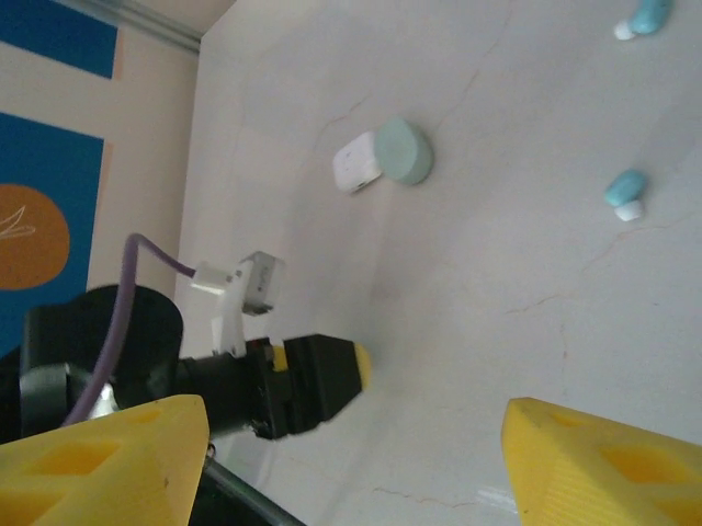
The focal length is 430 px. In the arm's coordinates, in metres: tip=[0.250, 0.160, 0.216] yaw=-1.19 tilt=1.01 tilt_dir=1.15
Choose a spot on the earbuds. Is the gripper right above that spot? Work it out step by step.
Earbuds: pixel (625, 194)
Going straight down, the gripper lands at: (637, 376)
Error right in the image ~ 0.008 m, ignoring height (the point only appears left of the landing spot because of the viewpoint)
Error up in the image ~ 0.097 m
Image right, in the arm's axes = (cos(yaw), sin(yaw)) = (cos(-1.19), sin(-1.19)) = (0.372, -0.928)
Image up, in the arm's axes = (-sin(yaw), cos(yaw)) = (0.928, 0.372)
Move = error right * image right + error up * image up = 0.008 * (0.372, -0.928) + 0.097 * (0.928, 0.372) = (0.093, 0.029) m
Target = tip + move = (0.250, 0.160) + (0.093, 0.029) = (0.343, 0.189) m
Length of the move = sqrt(0.093**2 + 0.029**2) = 0.097 m
Lined up (within 0.02 m)? 0.097 >= 0.02, so no
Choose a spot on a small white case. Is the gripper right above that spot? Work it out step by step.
Small white case: pixel (353, 164)
Going straight down, the gripper lands at: (637, 376)
Error right in the image ~ -0.202 m
Error up in the image ~ 0.178 m
Image right, in the arm's axes = (cos(yaw), sin(yaw)) = (cos(-1.19), sin(-1.19)) = (0.372, -0.928)
Image up, in the arm's axes = (-sin(yaw), cos(yaw)) = (0.928, 0.372)
Move = error right * image right + error up * image up = -0.202 * (0.372, -0.928) + 0.178 * (0.928, 0.372) = (0.090, 0.254) m
Target = tip + move = (0.250, 0.160) + (0.090, 0.254) = (0.340, 0.414) m
Length of the move = sqrt(0.090**2 + 0.254**2) = 0.269 m
Lined up (within 0.02 m)? 0.269 >= 0.02, so no
